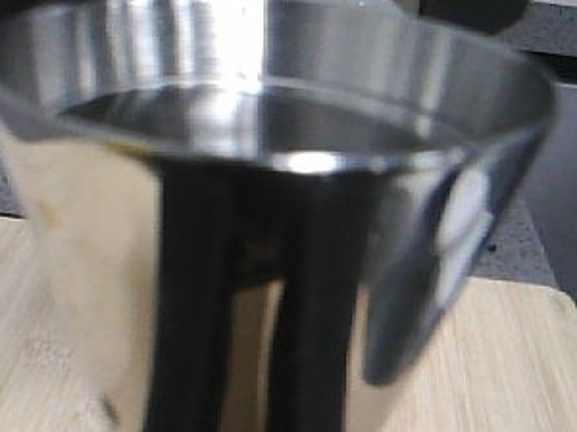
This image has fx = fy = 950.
In this image, the depth of the spot at (562, 360) is roughly 0.28 meters.
In this image, the depth of the spot at (85, 8) is roughly 0.09 meters.
In this image, the depth of the spot at (150, 358) is roughly 0.07 meters.
In this image, the depth of the spot at (74, 58) is roughly 0.09 meters.
